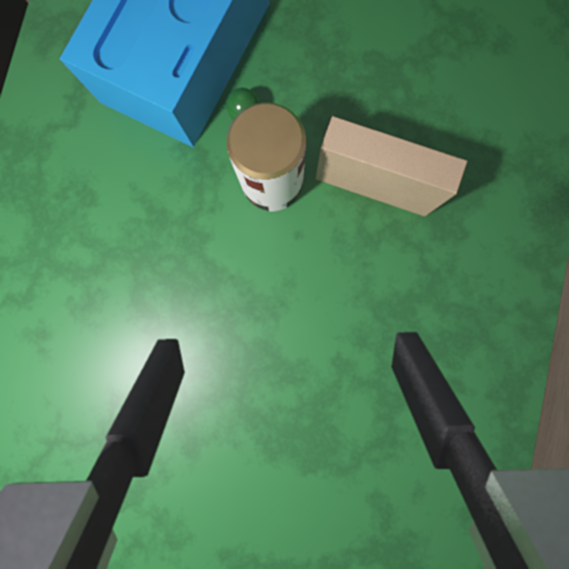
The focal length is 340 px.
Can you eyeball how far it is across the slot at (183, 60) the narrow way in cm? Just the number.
1.1

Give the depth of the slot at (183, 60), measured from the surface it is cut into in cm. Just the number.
0.7

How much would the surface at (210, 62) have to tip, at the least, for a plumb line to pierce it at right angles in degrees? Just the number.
90

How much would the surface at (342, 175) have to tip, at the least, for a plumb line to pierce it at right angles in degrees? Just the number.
90

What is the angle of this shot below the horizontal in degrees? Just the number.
85

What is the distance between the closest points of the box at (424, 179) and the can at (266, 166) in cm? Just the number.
1.6

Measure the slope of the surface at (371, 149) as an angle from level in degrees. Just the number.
0

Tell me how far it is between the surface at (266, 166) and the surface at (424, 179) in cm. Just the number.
15.5

